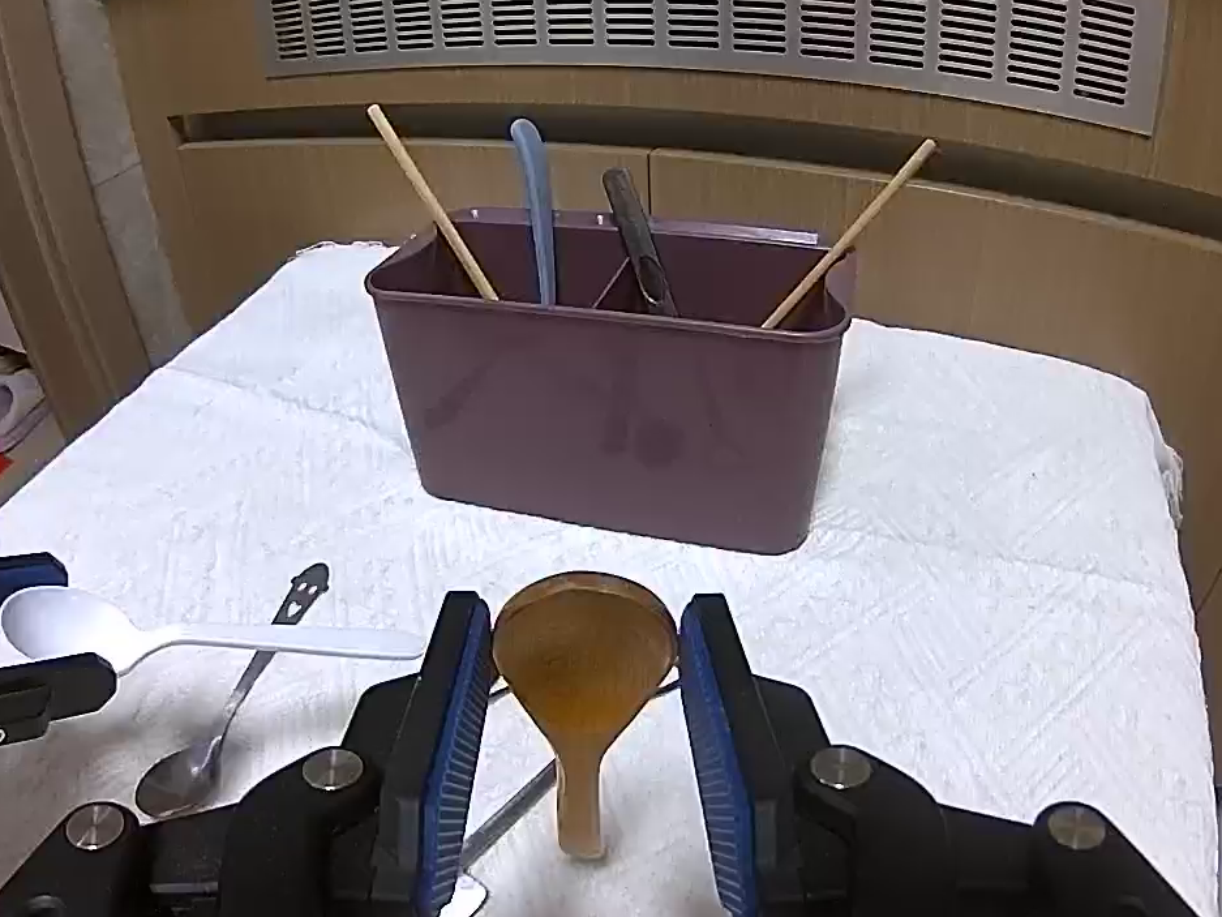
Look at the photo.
The wooden spoon at pixel x=584, y=647 has a depth from the camera of 130 millimetres.
The purple plastic utensil caddy at pixel x=613, y=418 has a width of 178 millimetres.
Along the camera's viewing axis, the metal utensil at pixel x=179, y=783 is 243 millimetres out.
Seen from the camera, the purple plastic utensil caddy at pixel x=613, y=418 lies at a depth of 305 millimetres.
The estimated depth of the white plastic spoon at pixel x=48, y=617 from the camera is 187 millimetres.
